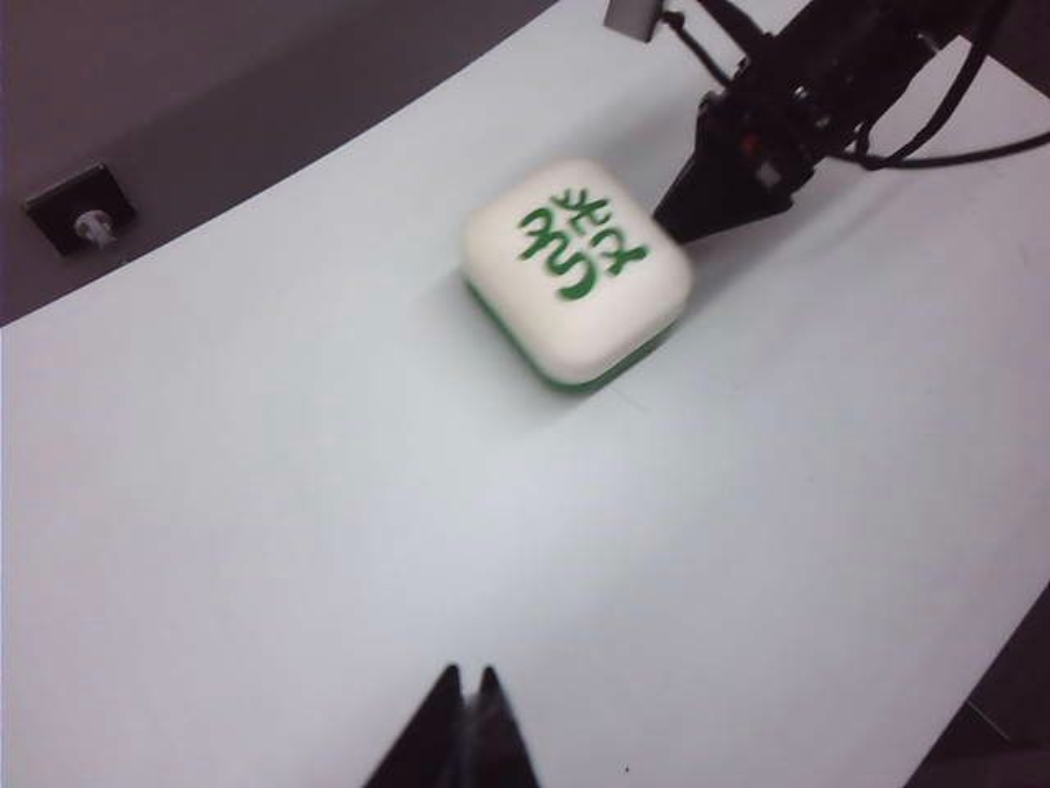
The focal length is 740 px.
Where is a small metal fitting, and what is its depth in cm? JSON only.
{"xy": [97, 227], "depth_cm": 76.8}
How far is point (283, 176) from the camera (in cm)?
90.7
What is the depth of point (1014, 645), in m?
0.36
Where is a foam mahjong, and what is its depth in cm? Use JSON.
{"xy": [576, 271], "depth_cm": 34.7}
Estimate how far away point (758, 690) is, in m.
0.34
